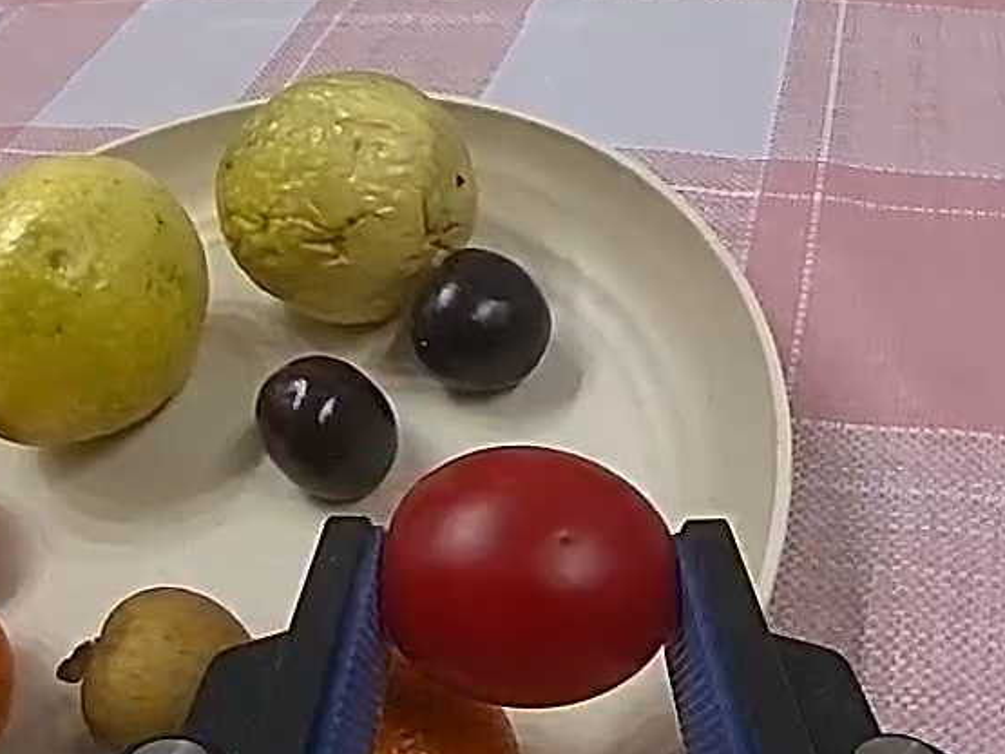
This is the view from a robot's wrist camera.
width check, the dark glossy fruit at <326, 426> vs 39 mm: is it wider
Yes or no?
no

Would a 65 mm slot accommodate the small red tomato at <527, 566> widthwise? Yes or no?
yes

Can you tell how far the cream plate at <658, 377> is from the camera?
194 mm

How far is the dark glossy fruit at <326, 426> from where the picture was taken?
180 mm

